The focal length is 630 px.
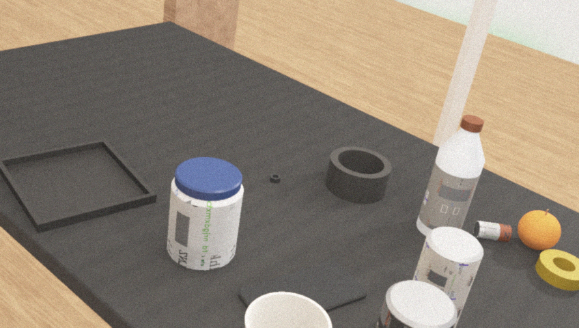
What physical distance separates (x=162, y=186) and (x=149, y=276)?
20.4 centimetres

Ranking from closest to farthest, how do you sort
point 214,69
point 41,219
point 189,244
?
point 189,244, point 41,219, point 214,69

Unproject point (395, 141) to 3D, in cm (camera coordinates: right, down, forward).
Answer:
(20.3, -4.2, 120.7)

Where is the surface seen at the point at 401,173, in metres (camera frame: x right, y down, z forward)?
(0.195, 0.016, 1.102)

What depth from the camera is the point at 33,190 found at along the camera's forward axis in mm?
891

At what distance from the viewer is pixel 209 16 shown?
2417mm

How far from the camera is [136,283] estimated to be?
763 mm

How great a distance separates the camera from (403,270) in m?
0.864

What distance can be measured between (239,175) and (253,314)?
0.193m

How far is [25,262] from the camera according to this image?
2.015 metres

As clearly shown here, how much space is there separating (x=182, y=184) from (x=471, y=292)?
1.349 ft

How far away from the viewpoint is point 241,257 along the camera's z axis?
83.7 cm

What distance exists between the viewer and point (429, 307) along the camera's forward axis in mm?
638

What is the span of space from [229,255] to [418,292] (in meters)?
0.260

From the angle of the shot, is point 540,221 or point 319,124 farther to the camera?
point 319,124

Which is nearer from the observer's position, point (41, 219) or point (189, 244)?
point (189, 244)

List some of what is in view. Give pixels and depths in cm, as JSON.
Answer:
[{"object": "tray", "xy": [74, 184], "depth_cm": 91.9}, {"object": "battery", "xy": [492, 231], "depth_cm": 94.7}, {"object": "can", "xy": [450, 263], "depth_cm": 70.3}]

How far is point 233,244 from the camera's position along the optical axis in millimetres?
806
